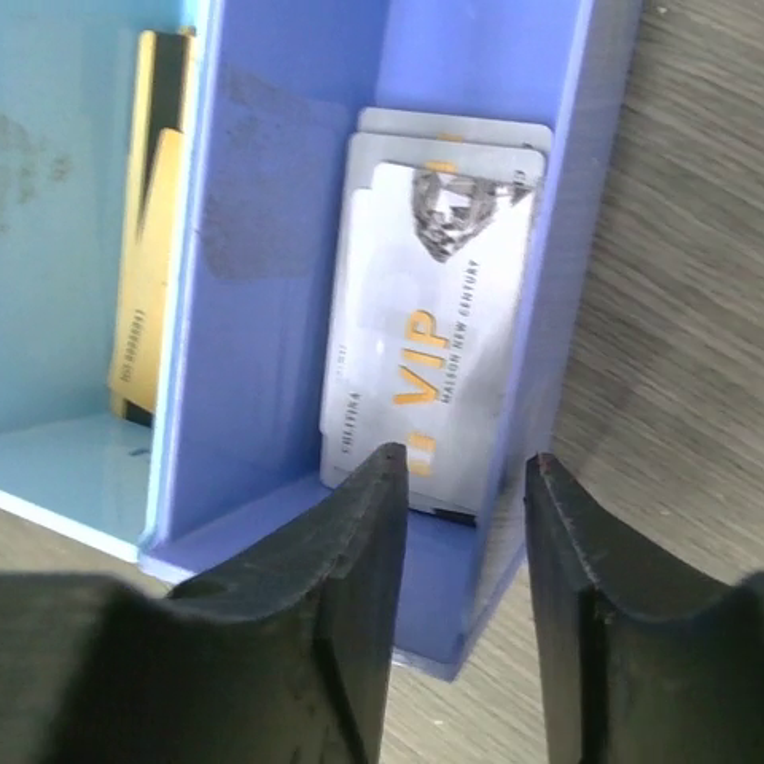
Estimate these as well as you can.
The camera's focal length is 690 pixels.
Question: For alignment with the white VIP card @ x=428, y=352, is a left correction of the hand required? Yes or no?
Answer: Yes.

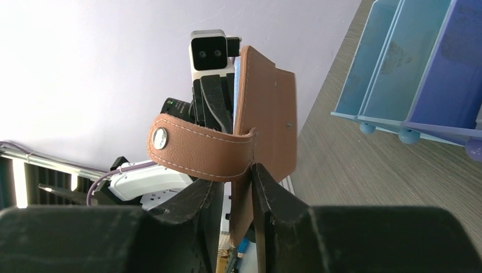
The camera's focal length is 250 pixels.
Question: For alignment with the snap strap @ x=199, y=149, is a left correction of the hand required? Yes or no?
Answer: Yes.

